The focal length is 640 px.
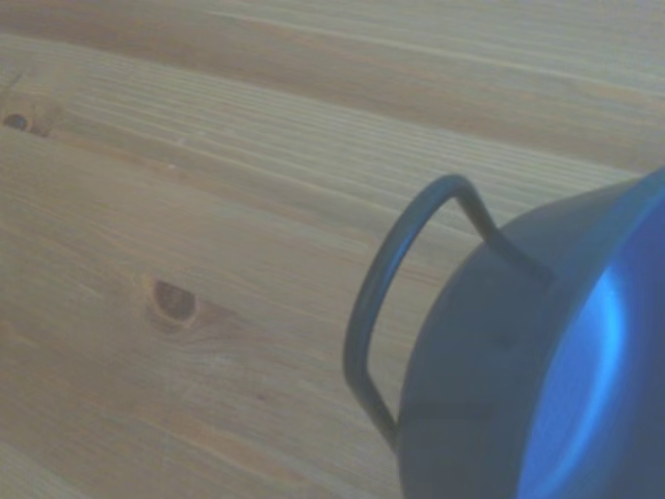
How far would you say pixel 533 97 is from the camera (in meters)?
0.26

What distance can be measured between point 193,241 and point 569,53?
17.8cm

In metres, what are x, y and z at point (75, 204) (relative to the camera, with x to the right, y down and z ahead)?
(-0.126, -0.024, 0.317)

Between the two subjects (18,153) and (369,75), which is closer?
(369,75)

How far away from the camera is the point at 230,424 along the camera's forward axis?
251mm

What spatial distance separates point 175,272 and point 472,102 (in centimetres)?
14.8

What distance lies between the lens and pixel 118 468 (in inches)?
10.24

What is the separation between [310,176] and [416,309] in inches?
3.09

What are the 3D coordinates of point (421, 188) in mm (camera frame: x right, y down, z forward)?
(37, -26, 262)

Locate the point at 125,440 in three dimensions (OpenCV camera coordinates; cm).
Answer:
(-8.4, 7.7, 26.3)

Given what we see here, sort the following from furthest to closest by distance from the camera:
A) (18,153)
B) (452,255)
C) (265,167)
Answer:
(18,153) > (265,167) > (452,255)

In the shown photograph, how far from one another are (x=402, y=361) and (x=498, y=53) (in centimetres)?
13.8

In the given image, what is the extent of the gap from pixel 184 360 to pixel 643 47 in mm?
224

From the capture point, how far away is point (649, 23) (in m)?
0.26

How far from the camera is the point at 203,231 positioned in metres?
0.29

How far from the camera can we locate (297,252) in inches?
10.59

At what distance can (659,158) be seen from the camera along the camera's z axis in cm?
23.7

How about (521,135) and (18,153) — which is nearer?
(521,135)

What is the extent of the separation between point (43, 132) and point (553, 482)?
29.7 centimetres

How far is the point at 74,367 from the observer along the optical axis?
28.3 centimetres

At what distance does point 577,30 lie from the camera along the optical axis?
0.874 ft

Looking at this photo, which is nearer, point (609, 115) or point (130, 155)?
point (609, 115)

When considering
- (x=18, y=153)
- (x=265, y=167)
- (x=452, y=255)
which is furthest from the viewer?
(x=18, y=153)
